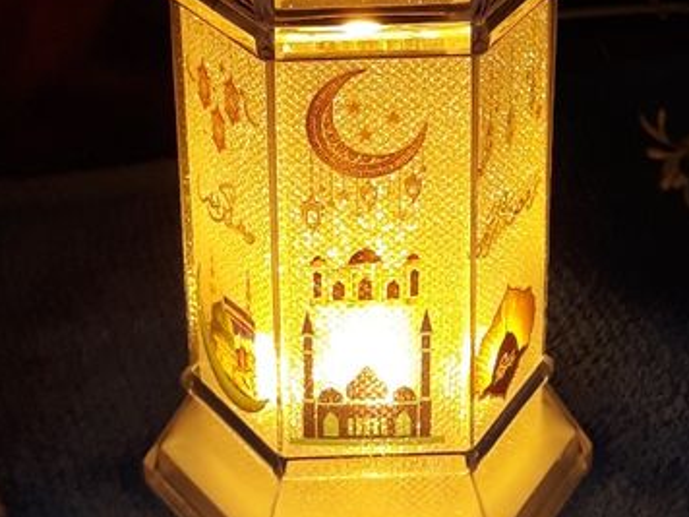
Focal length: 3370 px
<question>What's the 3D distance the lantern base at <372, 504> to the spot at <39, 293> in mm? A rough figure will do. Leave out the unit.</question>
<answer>88</answer>
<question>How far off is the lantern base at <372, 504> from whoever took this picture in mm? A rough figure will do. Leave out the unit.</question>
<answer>490</answer>
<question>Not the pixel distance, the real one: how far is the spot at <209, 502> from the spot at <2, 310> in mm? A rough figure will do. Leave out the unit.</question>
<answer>67</answer>
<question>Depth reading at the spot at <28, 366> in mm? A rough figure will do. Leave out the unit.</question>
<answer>536</answer>
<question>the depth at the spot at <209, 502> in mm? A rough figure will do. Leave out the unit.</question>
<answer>499</answer>
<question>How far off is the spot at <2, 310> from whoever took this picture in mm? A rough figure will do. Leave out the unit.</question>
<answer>548</answer>
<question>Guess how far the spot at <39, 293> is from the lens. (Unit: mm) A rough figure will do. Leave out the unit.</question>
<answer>553</answer>
